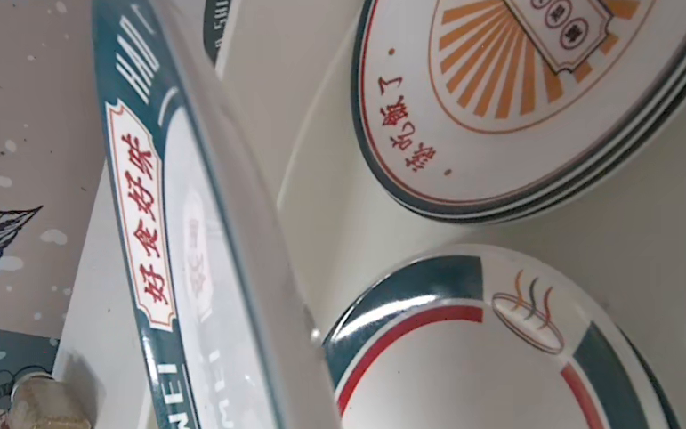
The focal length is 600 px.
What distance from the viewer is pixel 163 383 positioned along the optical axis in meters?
0.205

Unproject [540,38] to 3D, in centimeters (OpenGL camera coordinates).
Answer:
(7.9, 6.3, -24.7)

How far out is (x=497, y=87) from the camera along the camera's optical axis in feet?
0.848

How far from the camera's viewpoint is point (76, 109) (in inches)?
29.44

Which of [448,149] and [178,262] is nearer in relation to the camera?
[178,262]

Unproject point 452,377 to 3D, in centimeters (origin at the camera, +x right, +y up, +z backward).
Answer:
(4.5, -6.2, -23.5)

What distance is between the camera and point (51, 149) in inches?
28.81

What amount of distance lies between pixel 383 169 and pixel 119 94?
0.141 metres

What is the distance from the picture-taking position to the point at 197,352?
187mm

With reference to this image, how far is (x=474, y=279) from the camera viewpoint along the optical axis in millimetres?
231

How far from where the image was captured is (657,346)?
0.625ft

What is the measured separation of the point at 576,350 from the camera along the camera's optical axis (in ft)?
0.632

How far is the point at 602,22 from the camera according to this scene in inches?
8.96

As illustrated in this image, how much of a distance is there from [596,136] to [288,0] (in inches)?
6.70

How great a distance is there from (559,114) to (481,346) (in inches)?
3.41

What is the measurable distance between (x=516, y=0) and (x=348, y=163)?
10.6 centimetres

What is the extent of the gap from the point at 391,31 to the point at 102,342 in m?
0.417

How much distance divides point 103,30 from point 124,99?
1.7 centimetres

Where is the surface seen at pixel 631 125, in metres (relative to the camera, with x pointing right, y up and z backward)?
(0.091, 0.025, -0.191)
